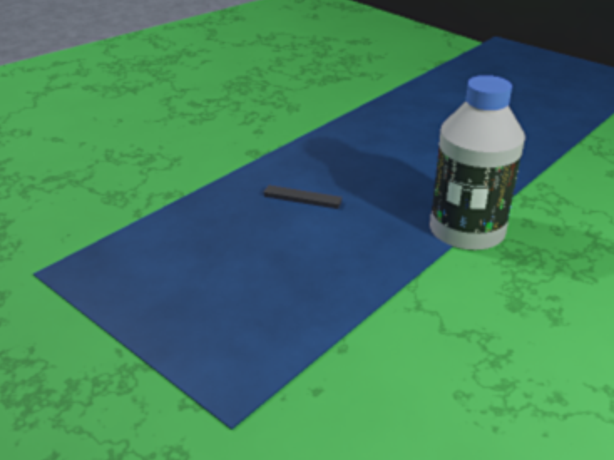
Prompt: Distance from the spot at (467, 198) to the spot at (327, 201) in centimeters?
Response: 12.4 cm

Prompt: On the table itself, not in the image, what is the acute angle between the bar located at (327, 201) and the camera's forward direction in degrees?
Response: 72 deg

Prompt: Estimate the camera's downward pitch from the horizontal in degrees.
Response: 35 deg

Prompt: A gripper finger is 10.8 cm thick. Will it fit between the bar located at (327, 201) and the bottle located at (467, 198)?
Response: No

